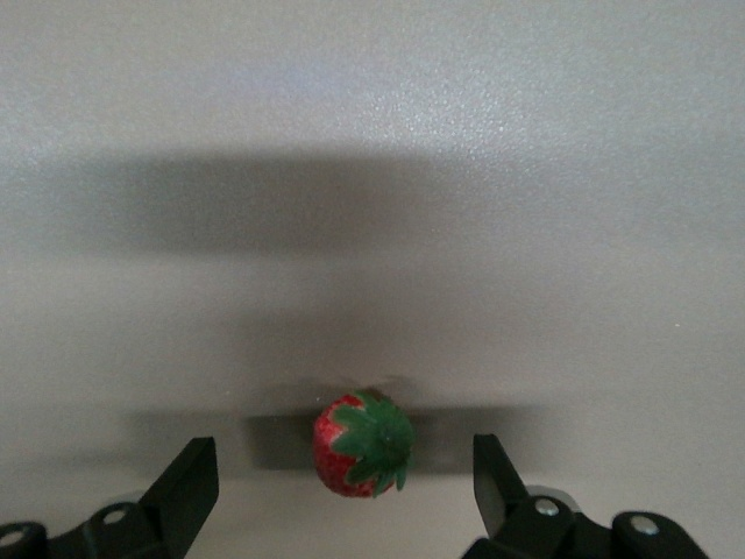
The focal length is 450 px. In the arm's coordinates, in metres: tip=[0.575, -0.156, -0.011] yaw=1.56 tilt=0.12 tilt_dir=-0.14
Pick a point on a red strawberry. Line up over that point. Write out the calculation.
Red strawberry: pixel (363, 436)
Spot straight below the gripper: (345, 445)
Error right in the image ≈ 0.007 m
Error up in the image ≈ 0.018 m
Image right, in the arm's axes = (cos(yaw), sin(yaw)) = (cos(1.56), sin(1.56)) = (0.011, 1.000)
Image up, in the arm's axes = (-sin(yaw), cos(yaw)) = (-1.000, 0.011)
Move = error right × image right + error up × image up = 0.007 × (0.011, 1.000) + 0.018 × (-1.000, 0.011) = (-0.018, 0.007) m
New position = tip + move = (0.575, -0.156) + (-0.018, 0.007) = (0.557, -0.149) m
Length of the move = √((-0.018)² + 0.007²) = 0.019 m
Lined up to begin with (within 0.02 m)? 0.019 < 0.02, so yes
